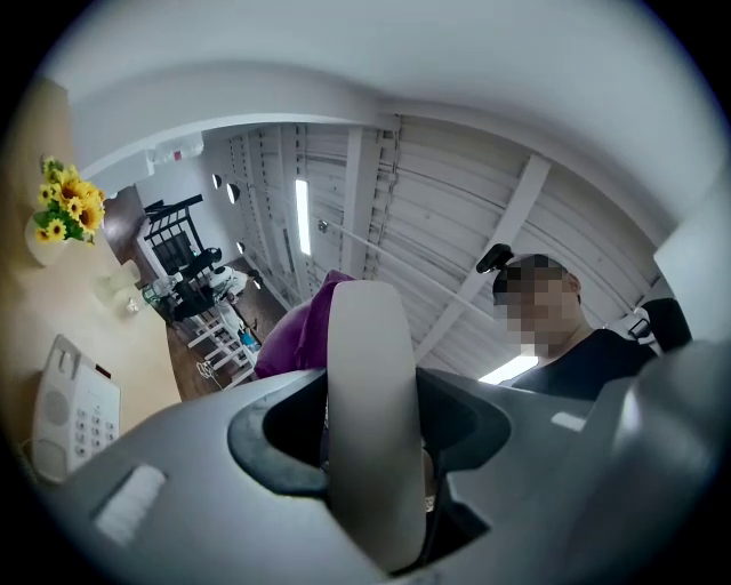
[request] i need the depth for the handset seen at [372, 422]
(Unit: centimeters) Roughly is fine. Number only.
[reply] 7
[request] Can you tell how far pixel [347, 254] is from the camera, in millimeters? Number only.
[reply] 2542
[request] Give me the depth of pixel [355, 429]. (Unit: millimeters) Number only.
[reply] 71
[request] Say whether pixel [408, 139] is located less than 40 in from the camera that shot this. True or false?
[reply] false
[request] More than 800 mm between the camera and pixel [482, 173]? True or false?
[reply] true
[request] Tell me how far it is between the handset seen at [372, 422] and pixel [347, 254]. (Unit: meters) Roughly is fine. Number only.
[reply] 2.55
